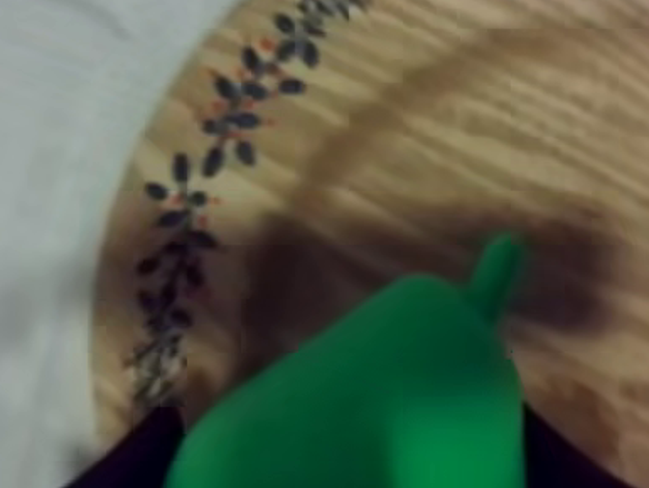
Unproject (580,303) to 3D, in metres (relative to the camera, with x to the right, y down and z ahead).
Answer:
(0.079, 0.018, 0.190)

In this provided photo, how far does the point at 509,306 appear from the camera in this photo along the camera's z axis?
195 millimetres

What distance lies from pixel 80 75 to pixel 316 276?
0.116 metres

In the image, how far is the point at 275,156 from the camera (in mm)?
204

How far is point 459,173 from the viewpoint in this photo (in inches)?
7.66

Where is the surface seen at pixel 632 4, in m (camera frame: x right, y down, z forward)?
(0.097, -0.075, 0.178)

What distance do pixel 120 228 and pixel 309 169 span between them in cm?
6.7

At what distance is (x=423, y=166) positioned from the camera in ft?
0.644

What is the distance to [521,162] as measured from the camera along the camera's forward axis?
19.1 centimetres

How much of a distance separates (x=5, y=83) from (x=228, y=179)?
106 millimetres

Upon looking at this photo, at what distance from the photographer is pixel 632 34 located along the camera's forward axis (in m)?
0.179

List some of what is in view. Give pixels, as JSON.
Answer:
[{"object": "pear", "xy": [346, 444]}]

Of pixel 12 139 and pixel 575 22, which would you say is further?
pixel 12 139

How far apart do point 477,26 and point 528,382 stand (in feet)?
0.368

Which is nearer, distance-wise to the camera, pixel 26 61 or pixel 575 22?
pixel 575 22

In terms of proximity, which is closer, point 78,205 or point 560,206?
point 560,206

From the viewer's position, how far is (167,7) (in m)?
0.217

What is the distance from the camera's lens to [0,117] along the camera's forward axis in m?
0.231
